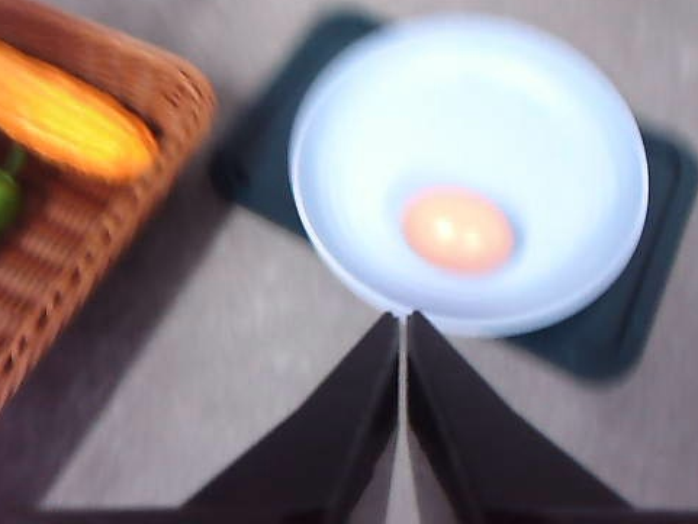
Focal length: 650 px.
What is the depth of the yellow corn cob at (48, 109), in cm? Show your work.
Real span ≈ 4.8 cm
Opposite edges: (28, 148), (68, 73)
Apparent span = √((68 − 28)² + (148 − 73)²) = 85 px
Depth = focal length × real span ÷ apparent span = 650 × 4.8 ÷ 85 = 36.7 cm
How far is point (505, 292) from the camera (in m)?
0.354
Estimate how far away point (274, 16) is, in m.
0.470
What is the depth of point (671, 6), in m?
0.478
